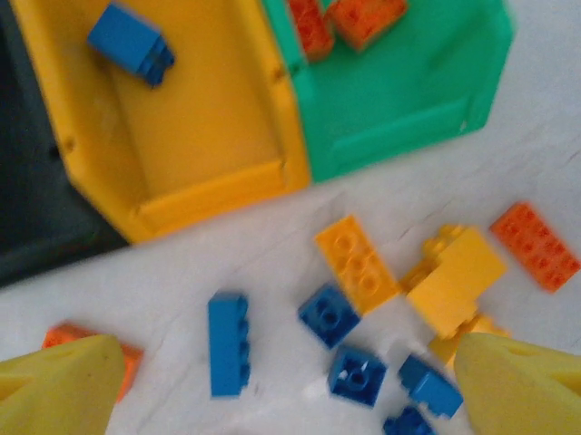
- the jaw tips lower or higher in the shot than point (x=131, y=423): Higher
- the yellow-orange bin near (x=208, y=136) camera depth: 10.1 inches
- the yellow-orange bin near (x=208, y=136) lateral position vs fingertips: Left 2.2 inches
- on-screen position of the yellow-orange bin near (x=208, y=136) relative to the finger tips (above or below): Above
